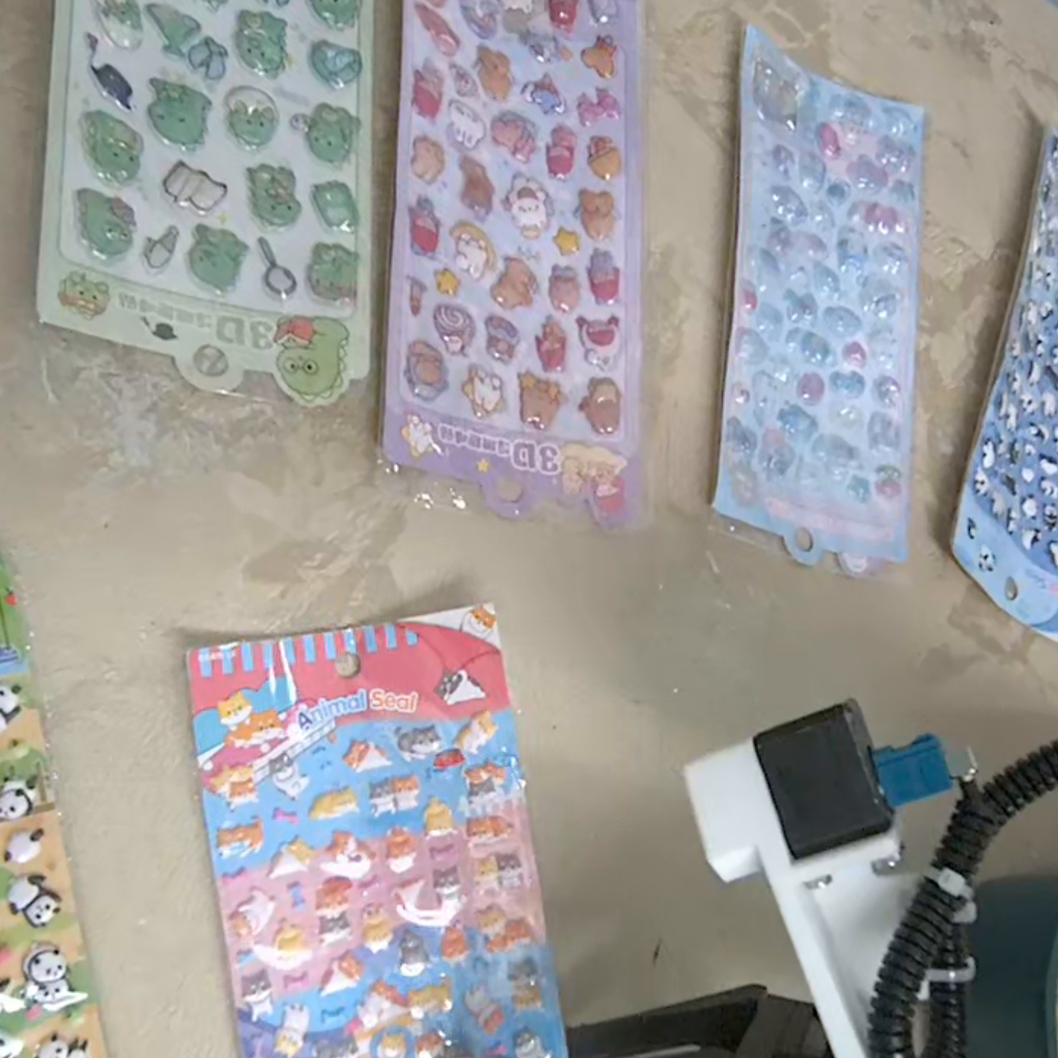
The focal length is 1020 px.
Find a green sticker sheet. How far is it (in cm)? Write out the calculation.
Pixel: (206, 185)
Opposite edges: (54, 92), (369, 95)
Size in the image = √((369 - 54)² + (95 - 92)²) = 315 px
True size ≈ 9.4 cm
Distance from the camera = focal length × true size / size in the image = 1020 × 9.4 / 315 = 30.4 cm
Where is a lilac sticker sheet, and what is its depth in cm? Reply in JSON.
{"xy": [519, 167], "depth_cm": 35.8}
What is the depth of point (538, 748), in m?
0.34
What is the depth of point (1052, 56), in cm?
50.3
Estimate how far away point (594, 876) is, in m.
0.34
